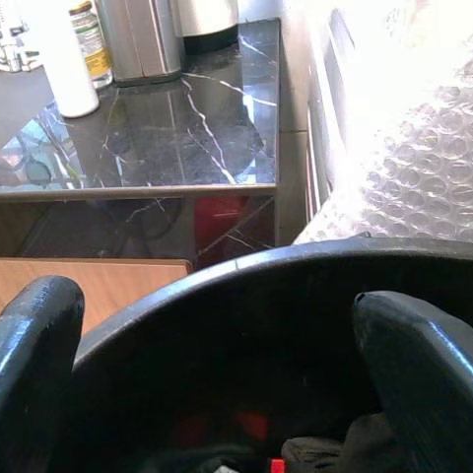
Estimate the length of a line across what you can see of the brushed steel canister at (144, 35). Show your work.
True size ≈ 10.0 cm
Edge pixels: (107, 45), (173, 28)
Size in pixels = √((173 - 107)² + (45 - 28)²) = 68 px
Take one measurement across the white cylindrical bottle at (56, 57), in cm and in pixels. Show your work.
True size ≈ 5.5 cm
Edge pixels: (42, 62), (81, 49)
Size in pixels = √((81 - 42)² + (62 - 49)²) = 41 px
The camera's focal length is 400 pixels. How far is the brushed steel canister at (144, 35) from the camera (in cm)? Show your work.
Depth = focal length × true size / size in pixels = 400 × 10.0 / 68 = 58.8 cm
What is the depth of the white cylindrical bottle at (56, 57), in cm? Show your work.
Depth = focal length × true size / size in pixels = 400 × 5.5 / 41 = 53.7 cm
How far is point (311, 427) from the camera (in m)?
0.236
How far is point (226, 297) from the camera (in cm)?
17.4
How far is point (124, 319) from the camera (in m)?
0.159
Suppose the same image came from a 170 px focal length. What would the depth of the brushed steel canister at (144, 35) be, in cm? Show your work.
Depth = focal length × true size / size in pixels = 170 × 10.0 / 68 = 25.0 cm
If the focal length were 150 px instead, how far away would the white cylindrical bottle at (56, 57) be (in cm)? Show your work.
Depth = focal length × true size / size in pixels = 150 × 5.5 / 41 = 20.1 cm
